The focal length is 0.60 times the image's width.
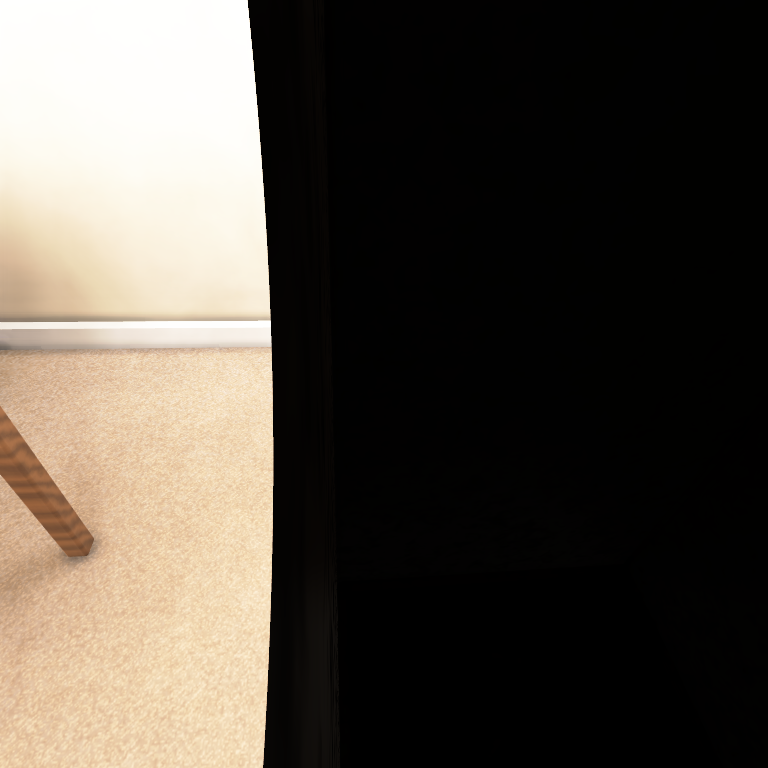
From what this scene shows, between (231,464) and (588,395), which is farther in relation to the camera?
(231,464)

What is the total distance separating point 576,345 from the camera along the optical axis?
2.134ft

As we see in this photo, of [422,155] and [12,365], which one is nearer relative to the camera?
[422,155]

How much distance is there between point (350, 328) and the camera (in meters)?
0.597

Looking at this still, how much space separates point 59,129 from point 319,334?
1630mm

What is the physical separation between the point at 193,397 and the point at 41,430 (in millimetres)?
434

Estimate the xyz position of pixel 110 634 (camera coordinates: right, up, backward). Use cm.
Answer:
(-59.2, -54.2, -102.6)

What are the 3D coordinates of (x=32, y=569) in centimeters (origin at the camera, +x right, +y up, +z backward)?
(-82.9, -43.7, -111.8)

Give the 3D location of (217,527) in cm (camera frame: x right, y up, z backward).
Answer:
(-43.0, -37.0, -122.4)

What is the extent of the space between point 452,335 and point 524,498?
1.450 ft

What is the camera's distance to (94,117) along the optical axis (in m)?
1.275

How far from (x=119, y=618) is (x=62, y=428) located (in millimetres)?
664

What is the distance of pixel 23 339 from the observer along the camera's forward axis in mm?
1650

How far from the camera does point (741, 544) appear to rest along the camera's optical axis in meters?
0.823

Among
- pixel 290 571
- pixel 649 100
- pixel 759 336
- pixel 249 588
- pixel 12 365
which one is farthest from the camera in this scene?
pixel 12 365

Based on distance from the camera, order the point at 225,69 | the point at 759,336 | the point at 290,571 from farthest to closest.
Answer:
the point at 225,69 → the point at 759,336 → the point at 290,571

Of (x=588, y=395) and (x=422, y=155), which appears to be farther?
(x=588, y=395)

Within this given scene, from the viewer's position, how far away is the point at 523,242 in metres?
0.536

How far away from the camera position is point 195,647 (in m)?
1.017

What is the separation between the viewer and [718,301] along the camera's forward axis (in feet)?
2.035

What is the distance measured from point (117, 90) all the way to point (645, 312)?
1383 millimetres

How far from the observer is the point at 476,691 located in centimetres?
94.3

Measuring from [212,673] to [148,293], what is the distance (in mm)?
1223
